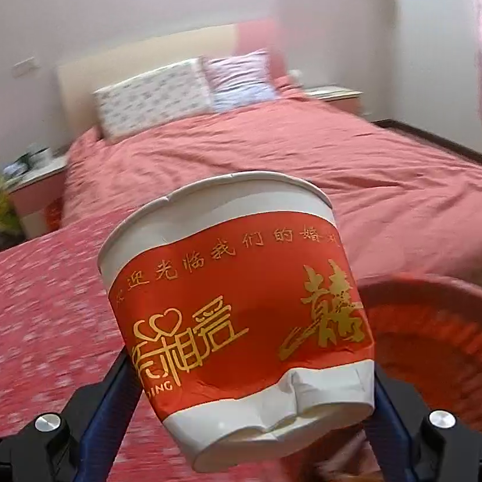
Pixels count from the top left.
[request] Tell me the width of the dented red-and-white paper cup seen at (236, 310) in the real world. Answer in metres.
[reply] 0.064 metres
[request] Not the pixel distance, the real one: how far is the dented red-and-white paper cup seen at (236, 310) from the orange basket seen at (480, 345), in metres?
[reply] 0.326 metres
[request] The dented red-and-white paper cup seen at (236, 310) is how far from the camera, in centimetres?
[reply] 8.8 centimetres
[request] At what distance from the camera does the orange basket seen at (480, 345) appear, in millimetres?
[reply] 299 millimetres
